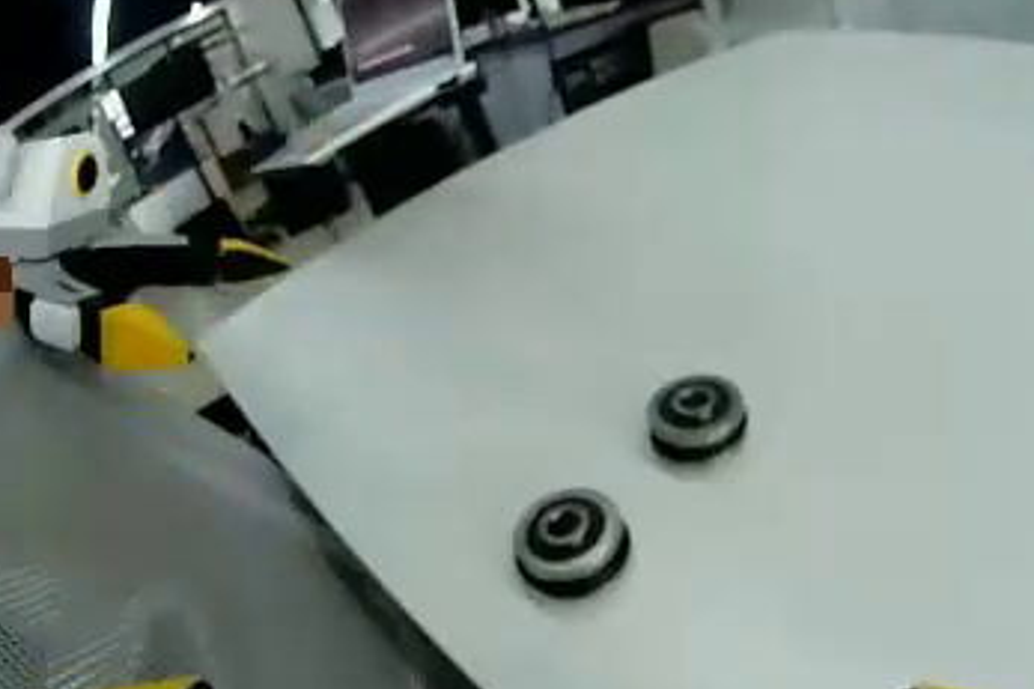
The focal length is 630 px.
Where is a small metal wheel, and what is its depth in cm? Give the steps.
Position in the image: (570, 535)
Endpoints: (517, 544), (627, 544)
Apparent size = 627 − 517 = 110 px
Actual size ≈ 4.1 cm
Depth = focal length × actual size / apparent size = 630 × 4.1 / 110 = 23.5 cm
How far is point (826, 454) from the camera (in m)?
0.243
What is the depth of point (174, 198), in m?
3.137
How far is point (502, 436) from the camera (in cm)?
30.9
